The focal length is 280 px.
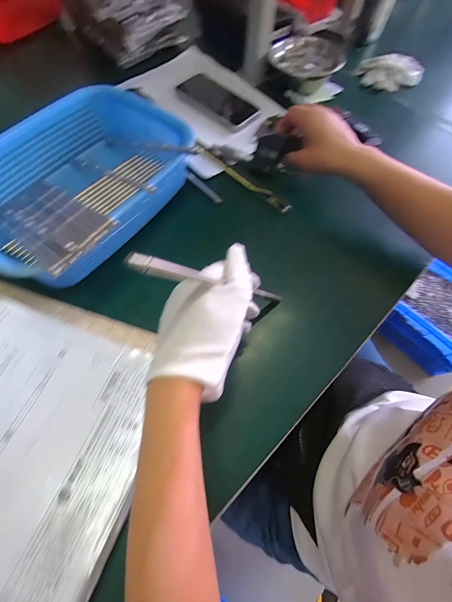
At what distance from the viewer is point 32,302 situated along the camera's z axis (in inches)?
12.56

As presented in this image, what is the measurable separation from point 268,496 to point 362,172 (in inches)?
17.59

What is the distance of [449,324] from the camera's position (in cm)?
93.1

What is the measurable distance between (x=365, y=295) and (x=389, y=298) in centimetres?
3.4

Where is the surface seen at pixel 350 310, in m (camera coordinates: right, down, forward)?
(0.215, 0.016, 0.484)

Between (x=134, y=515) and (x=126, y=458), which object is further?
(x=126, y=458)

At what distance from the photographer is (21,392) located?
27.5 cm

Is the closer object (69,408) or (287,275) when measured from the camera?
(69,408)

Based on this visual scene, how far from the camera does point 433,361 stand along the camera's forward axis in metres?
0.959

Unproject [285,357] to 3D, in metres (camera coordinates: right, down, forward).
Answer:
(0.117, 0.112, 0.556)

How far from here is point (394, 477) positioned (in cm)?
22.8

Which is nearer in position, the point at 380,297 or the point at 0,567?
the point at 0,567

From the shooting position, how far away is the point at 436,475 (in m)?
0.209

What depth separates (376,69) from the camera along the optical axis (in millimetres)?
536

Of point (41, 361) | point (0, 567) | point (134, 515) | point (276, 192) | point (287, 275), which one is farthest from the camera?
point (287, 275)

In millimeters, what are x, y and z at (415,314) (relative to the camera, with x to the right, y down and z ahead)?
(632, 47, 935)

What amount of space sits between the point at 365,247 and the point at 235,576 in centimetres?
93.2

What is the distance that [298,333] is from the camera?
0.539 m

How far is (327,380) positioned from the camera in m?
0.539

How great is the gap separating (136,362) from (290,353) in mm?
348

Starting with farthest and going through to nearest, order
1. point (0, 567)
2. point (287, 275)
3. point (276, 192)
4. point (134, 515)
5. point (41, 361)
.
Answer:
point (287, 275) → point (276, 192) → point (41, 361) → point (0, 567) → point (134, 515)

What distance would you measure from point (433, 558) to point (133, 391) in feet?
0.812

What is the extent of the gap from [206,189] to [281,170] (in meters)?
0.117
